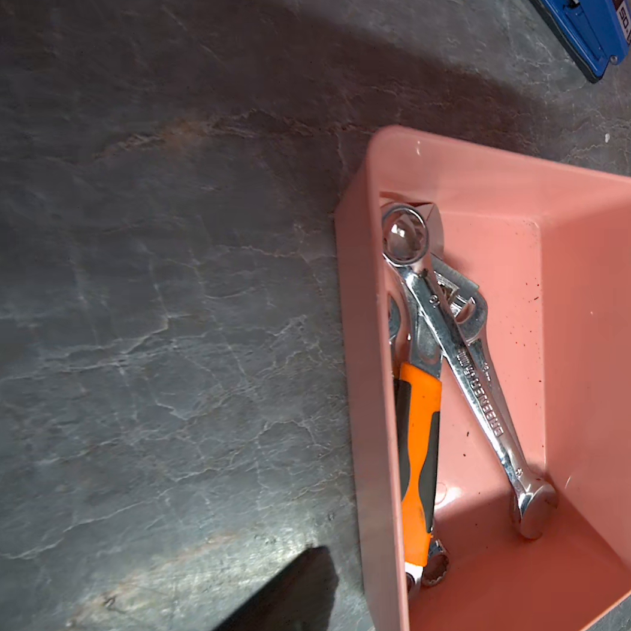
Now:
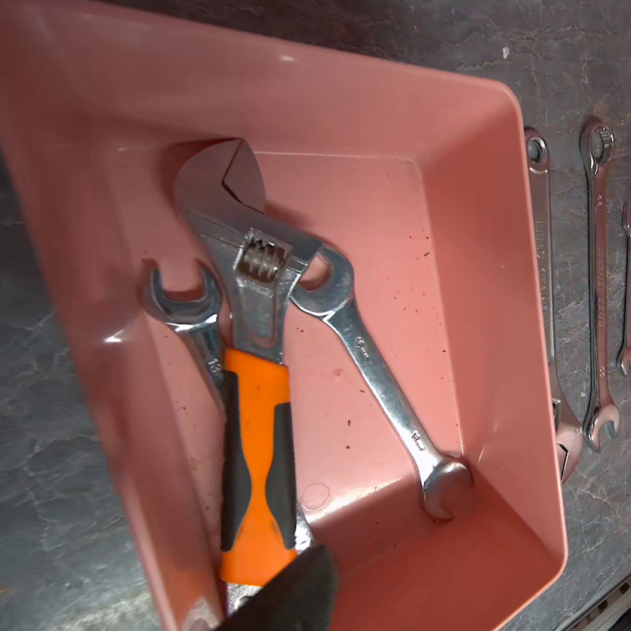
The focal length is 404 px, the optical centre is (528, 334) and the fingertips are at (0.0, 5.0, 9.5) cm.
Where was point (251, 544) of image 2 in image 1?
[406, 523]
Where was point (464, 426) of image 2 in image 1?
[549, 448]
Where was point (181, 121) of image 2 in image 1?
[408, 192]
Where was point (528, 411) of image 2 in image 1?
[620, 441]
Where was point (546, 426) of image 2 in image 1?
out of view
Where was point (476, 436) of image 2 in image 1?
[561, 459]
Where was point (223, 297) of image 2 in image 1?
[403, 322]
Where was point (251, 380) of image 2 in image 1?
[419, 390]
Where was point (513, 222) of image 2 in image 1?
[626, 281]
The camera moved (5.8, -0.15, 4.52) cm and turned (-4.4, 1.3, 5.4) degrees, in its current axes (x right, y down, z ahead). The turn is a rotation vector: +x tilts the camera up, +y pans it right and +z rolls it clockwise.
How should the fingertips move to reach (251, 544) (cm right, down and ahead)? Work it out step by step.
Same point in image 1: (406, 523)
Lens distortion: small
With the camera's turn undone = (406, 523) rotated by (4.4, -1.3, -5.4) degrees = (417, 498)
Parallax in x = 417 - 251 = 166 px
Pixels from centre = 417 - 528 = -111 px
Depth = (focal length · move right - pixels from centre · move ahead) / parallax = (404 · 5.8 - (-111) · 4.52) / 166 = (2343.2 - (-501.72)) / 166 = 2844.92 / 166 = 17.1 cm
Right of the camera ≈ -11.7 cm
Down from the camera ≈ 8.3 cm
From the fingertips = (right, down, depth) - fingertips = (-11.7, 8.3, 17.1) - (0.0, 5.0, 9.5) = (-11.7, 3.3, 7.6) cm
If I closed now, would that point be between the fingertips? no
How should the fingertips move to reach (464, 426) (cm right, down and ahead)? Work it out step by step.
Same point in image 1: (549, 448)
Lens distortion: small
With the camera's turn undone = (549, 448) rotated by (4.4, -1.3, -5.4) degrees = (549, 413)
Parallax in x = 549 - 464 = 85 px
Pixels from centre = 549 - 528 = 21 px
Depth = (focal length · move right - pixels from centre · move ahead) / parallax = (404 · 5.8 - 21 · 4.52) / 85 = (2343.2 - 94.92) / 85 = 2248.28 / 85 = 26.5 cm
Right of the camera ≈ -4.2 cm
Down from the camera ≈ 5.6 cm
From the fingertips = (right, down, depth) - fingertips = (-4.2, 5.6, 26.5) - (0.0, 5.0, 9.5) = (-4.2, 0.6, 17.0) cm
If I closed now, would that point be between the fingertips? no
